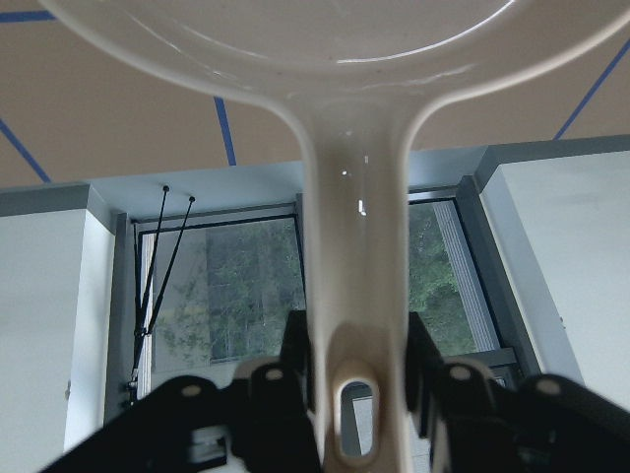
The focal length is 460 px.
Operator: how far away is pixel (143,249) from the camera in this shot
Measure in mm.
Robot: 1742 millimetres.
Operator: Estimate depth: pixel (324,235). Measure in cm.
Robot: 13.5 centimetres.
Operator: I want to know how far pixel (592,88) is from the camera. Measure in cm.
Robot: 56.8 centimetres.
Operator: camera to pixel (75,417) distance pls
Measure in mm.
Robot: 1261 millimetres.
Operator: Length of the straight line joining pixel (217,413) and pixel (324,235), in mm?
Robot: 59 millimetres.
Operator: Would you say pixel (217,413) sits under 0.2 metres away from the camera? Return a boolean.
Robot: True
